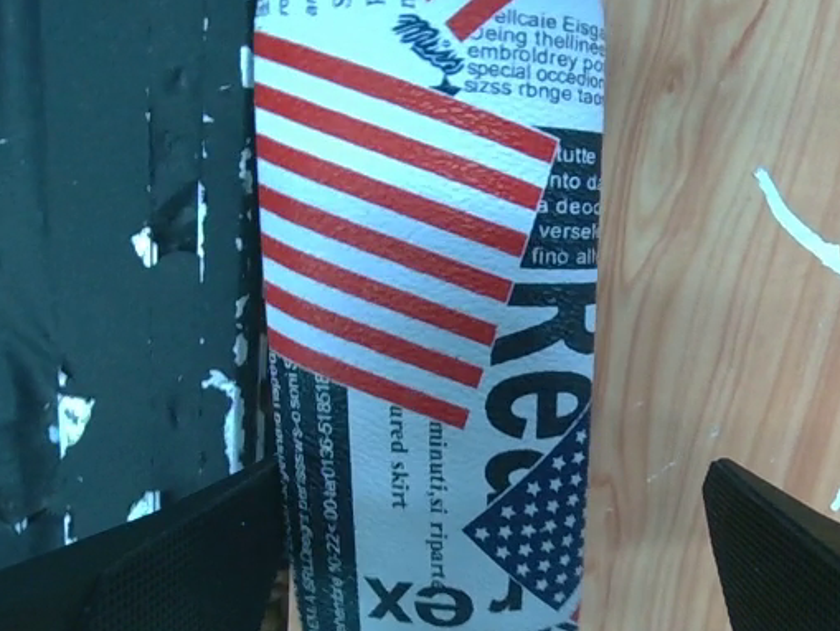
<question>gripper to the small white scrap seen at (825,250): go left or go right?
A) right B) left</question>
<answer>A)</answer>
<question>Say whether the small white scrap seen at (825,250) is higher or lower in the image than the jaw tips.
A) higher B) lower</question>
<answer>A)</answer>
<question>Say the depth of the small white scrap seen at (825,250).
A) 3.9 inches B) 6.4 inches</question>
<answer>B)</answer>
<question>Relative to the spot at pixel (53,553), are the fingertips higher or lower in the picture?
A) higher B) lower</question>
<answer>A)</answer>
